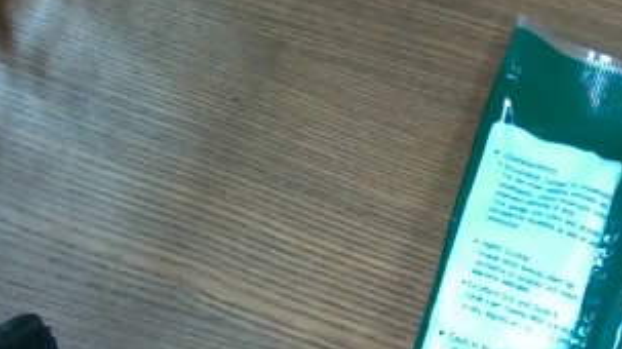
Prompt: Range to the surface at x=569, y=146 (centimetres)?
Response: Maybe 23.8 centimetres.

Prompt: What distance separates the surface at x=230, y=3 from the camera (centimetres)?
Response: 26.1 centimetres, roughly.

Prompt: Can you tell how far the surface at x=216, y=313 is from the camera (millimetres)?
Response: It's roughly 245 millimetres from the lens.

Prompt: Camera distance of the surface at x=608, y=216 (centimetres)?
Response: Around 23.0 centimetres.

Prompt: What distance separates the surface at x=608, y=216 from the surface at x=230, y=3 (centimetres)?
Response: I get 16.3 centimetres.

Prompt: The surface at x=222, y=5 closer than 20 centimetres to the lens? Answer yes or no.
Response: no

